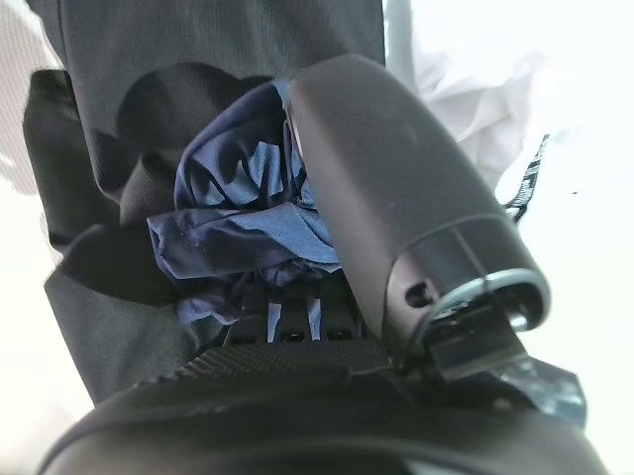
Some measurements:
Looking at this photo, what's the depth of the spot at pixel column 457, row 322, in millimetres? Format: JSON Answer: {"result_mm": 58}
